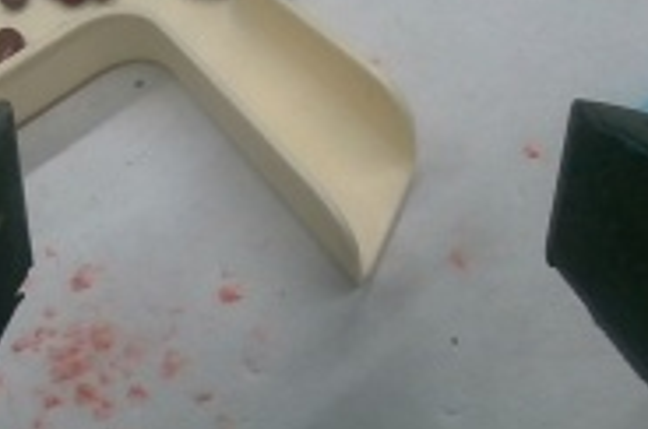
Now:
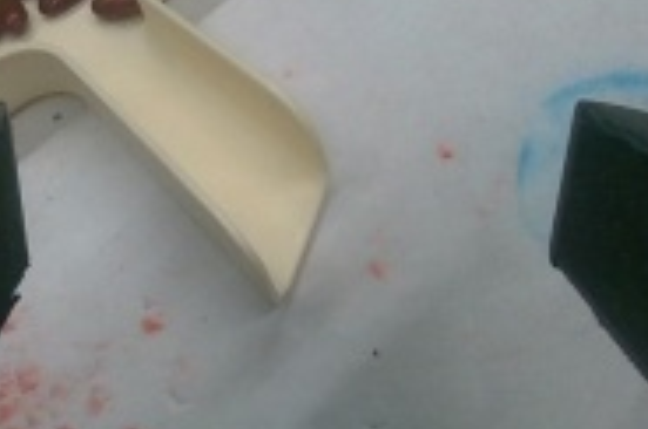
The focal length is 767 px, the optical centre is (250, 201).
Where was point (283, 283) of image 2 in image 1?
[366, 264]
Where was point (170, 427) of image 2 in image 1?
[245, 395]
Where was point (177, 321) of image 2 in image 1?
[256, 293]
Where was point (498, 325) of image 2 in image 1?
[579, 324]
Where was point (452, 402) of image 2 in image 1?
[530, 395]
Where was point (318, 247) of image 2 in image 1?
[401, 233]
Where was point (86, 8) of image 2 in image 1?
out of view
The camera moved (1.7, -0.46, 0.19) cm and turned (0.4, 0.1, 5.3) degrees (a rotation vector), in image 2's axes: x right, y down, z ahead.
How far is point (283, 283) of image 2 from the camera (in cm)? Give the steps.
Same point in image 1: (366, 264)
Lens distortion: small
With the camera's turn undone = (366, 264) rotated by (-0.4, -0.1, -5.3) degrees = (370, 258)
Disparity in x = 370 - 283 = 87 px
Pixels from centre = 370 - 250 = 120 px
Depth = (focal length × move right - pixels from centre × move ahead) / disparity = (767 × 1.7 - 120 × 0.19) / 87 = (1303.9 - 22.8) / 87 = 1281.1 / 87 = 14.7 cm
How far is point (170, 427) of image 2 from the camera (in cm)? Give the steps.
Same point in image 1: (245, 395)
Lens distortion: small
With the camera's turn undone = (245, 395) rotated by (-0.4, -0.1, -5.3) degrees = (262, 400)
Disparity in x = 262 - 170 = 92 px
Pixels from centre = 262 - 250 = 12 px
Depth = (focal length × move right - pixels from centre × move ahead) / disparity = (767 × 1.7 - 12 × 0.19) / 92 = (1303.9 - 2.28) / 92 = 1301.62 / 92 = 14.1 cm
